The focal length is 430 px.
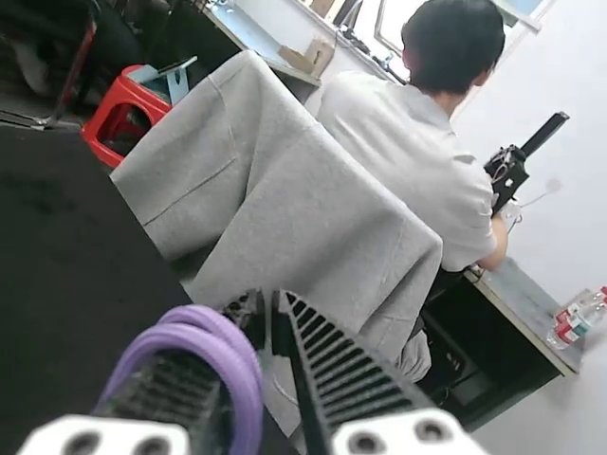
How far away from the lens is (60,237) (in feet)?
1.492

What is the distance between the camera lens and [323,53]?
2381mm

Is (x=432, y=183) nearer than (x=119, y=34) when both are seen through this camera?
Yes

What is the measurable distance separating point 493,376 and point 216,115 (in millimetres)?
1437

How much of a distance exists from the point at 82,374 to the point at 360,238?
38.9 centimetres

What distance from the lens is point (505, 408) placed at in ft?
5.044

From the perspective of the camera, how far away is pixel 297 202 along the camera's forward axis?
2.144 feet

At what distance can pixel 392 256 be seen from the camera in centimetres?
61.0

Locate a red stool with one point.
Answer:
(124, 114)

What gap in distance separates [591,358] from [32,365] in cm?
160.5

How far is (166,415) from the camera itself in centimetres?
8.2

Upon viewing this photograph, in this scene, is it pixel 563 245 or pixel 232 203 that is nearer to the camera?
pixel 232 203

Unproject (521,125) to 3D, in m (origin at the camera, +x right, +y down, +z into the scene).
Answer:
(0.849, -0.412, 1.727)

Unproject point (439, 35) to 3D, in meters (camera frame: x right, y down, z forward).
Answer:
(0.251, -0.374, 0.835)

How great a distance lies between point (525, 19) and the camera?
170.9 cm

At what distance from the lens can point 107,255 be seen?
47.5 centimetres

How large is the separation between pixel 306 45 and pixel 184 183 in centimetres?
195.5

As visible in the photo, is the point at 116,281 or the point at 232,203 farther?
the point at 232,203
